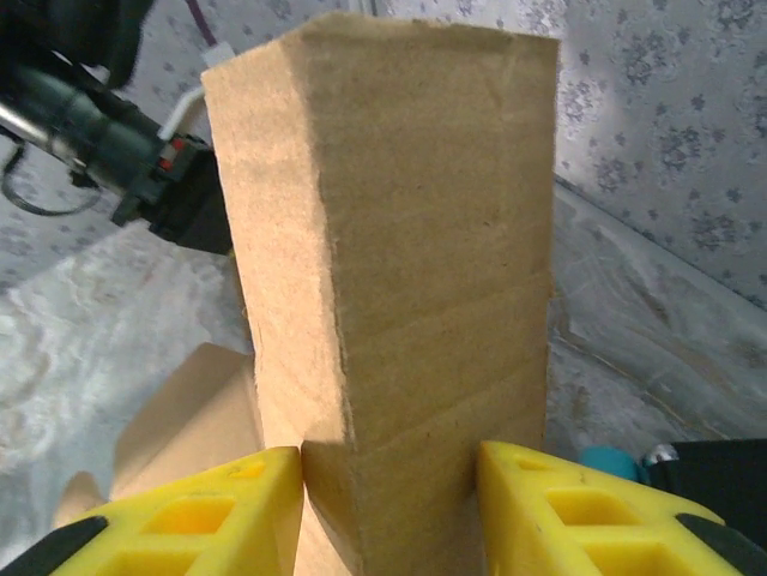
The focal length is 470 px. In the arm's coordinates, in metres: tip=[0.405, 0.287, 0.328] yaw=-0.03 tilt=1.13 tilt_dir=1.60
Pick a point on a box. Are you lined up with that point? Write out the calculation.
Box: pixel (420, 241)
Going straight down, the gripper lands at: (390, 465)
Offset right in the picture ≈ 0.011 m
Offset up in the picture ≈ 0.024 m
Picture right, in the arm's axes = (cos(yaw), sin(yaw)) = (cos(-0.03), sin(-0.03)) = (1.000, -0.030)
Picture up, in the arm's axes = (-sin(yaw), cos(yaw)) = (0.030, 1.000)
Move = offset right × picture right + offset up × picture up = 0.011 × (1.000, -0.030) + 0.024 × (0.030, 1.000) = (0.012, 0.024) m
New position = tip + move = (0.405, 0.287) + (0.012, 0.024) = (0.417, 0.311) m
Length of the move = √(0.012² + 0.024²) = 0.027 m
Lined up (within 0.02 m)? 0.027 ≥ 0.02, so no
